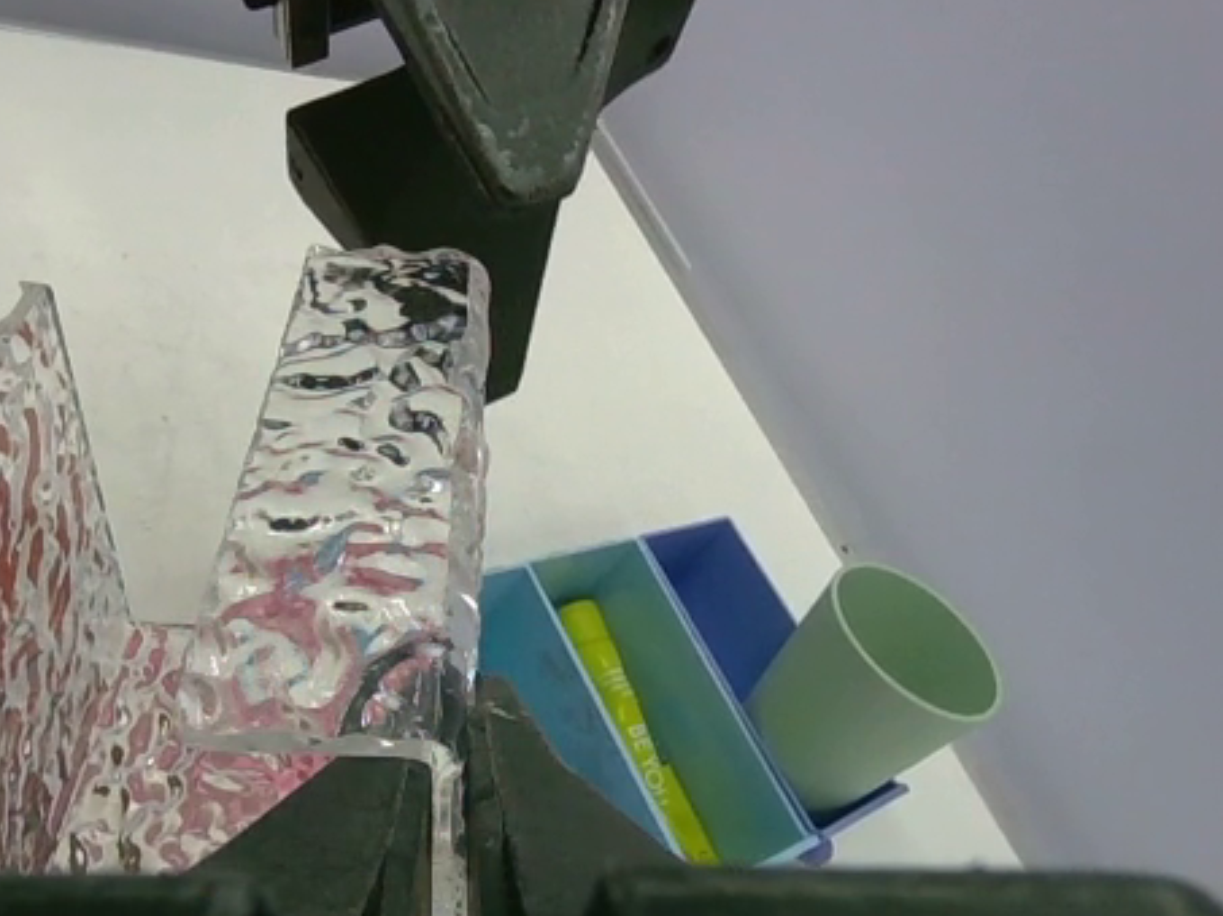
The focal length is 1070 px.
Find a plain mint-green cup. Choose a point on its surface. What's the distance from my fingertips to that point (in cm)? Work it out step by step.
Where the fingertips would meet: at (448, 703), depth ≈ 14.9 cm
Plain mint-green cup: at (857, 666), depth ≈ 44.0 cm
Ahead = object depth − fingertip depth = 44.0 − 14.9 = 29.1 cm
Right of the fingertips ≈ 16.4 cm
Down from the fingertips ≈ 2.1 cm
Total distance = √(ahead² + right² + down²) = √(29.1² + 16.4² + 2.1²) = 33.5 cm
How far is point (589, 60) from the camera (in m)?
0.149
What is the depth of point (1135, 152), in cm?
58.3
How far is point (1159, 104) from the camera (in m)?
0.570
